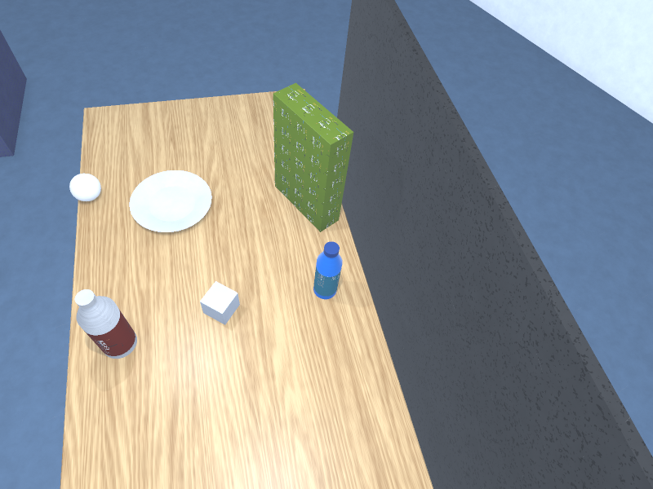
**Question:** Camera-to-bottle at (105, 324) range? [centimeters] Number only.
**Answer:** 80.8

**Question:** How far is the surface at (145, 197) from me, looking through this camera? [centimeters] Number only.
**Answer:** 113.3

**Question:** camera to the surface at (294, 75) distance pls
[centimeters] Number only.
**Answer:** 269.9

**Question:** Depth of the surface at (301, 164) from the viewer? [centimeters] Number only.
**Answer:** 101.8

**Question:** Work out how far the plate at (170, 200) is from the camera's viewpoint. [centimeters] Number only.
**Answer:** 113.9

